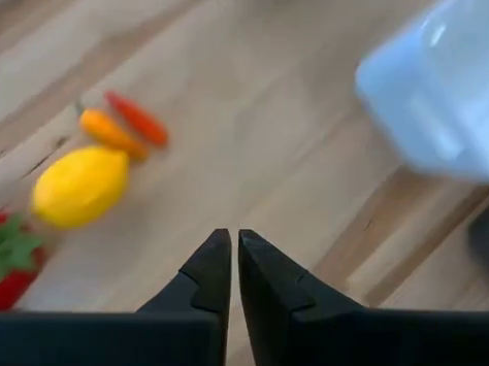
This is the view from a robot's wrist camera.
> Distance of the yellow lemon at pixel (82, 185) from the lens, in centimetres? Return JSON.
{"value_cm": 21.5}
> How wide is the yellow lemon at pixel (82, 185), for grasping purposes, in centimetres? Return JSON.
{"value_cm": 4.4}
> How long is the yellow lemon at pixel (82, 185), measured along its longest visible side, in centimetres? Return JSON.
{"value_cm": 7.0}
